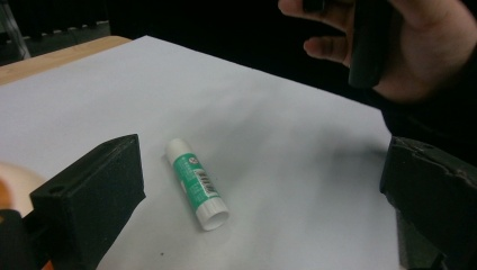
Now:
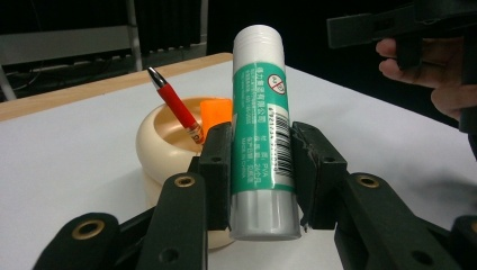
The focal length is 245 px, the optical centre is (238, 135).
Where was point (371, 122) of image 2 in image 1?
[283, 109]
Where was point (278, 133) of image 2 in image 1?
moved
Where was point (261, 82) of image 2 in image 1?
moved
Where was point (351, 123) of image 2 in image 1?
[260, 115]
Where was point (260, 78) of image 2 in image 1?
moved
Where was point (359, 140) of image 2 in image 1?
[268, 138]
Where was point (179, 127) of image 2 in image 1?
out of view
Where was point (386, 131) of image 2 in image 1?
[299, 119]
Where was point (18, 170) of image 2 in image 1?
out of view
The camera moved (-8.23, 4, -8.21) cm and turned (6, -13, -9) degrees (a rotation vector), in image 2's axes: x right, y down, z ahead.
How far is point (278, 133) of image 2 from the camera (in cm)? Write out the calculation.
Match in image 1: it moved, so can't triangulate
Depth by eye ≈ 8.5 cm
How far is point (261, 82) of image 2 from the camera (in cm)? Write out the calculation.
Match in image 1: it moved, so can't triangulate
Depth by eye ≈ 9.3 cm
